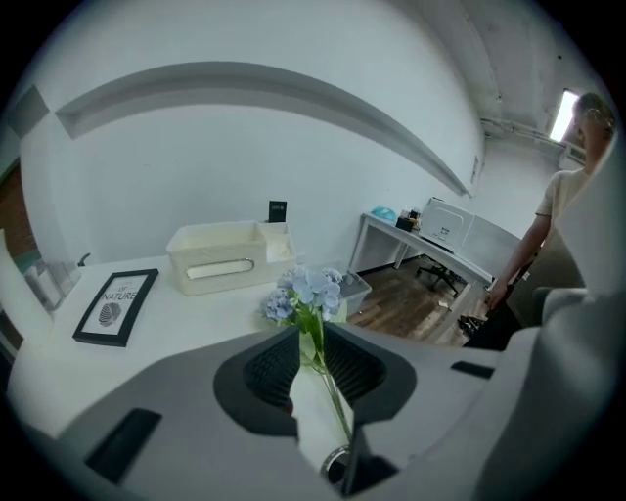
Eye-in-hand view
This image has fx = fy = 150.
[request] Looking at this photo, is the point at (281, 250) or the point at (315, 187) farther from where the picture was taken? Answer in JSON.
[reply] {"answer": "point at (315, 187)"}
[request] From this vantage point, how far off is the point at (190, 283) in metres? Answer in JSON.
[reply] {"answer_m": 0.223}
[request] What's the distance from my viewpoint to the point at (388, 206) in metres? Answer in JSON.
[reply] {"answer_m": 1.297}
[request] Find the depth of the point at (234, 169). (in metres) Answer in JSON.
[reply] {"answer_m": 0.646}
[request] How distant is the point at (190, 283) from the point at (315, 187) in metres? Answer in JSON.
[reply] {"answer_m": 0.853}
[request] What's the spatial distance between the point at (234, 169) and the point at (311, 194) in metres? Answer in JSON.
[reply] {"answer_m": 0.475}
